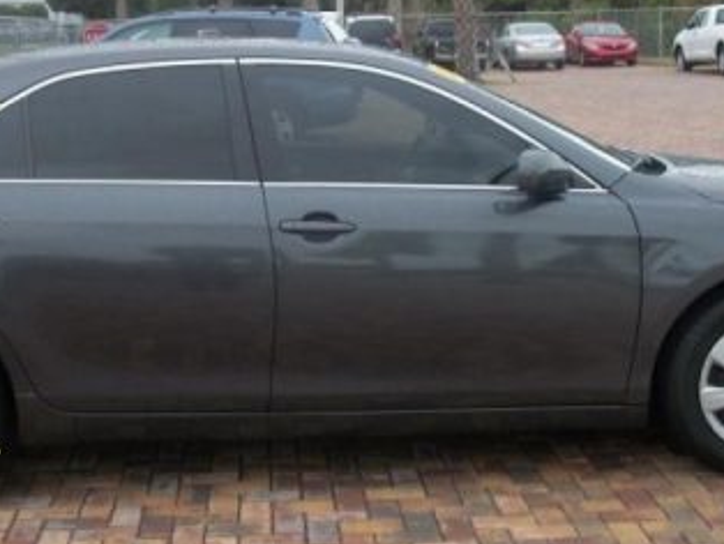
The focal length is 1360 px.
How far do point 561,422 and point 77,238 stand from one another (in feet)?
5.74

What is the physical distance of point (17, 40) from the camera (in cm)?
2617

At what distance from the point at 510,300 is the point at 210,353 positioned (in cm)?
100

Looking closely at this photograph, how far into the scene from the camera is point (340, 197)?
4.52 metres

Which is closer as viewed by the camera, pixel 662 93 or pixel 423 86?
pixel 423 86

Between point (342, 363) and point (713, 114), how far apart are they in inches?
712

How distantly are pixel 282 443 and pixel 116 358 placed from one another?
1008 millimetres

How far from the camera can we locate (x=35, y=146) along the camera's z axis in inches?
177

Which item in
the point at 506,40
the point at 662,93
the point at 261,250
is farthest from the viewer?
the point at 506,40

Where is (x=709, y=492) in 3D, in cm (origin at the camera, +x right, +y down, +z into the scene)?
(116, 74, 475)

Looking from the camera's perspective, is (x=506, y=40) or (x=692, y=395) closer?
(x=692, y=395)

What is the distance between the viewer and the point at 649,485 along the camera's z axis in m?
4.81

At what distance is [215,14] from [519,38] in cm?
3085

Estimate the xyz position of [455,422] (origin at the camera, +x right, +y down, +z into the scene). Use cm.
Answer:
(31, 51, 465)

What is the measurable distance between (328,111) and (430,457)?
1360 mm

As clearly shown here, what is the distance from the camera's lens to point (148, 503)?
4.61 metres

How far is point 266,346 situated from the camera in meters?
4.45

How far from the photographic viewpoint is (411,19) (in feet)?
161

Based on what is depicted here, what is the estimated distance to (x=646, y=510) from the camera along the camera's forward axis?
458 cm

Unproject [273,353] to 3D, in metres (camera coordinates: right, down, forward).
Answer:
(-0.29, 0.27, 4.47)

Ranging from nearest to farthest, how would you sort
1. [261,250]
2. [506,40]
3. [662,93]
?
[261,250] < [662,93] < [506,40]

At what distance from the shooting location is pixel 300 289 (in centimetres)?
444

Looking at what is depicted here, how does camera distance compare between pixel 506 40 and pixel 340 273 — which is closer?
pixel 340 273
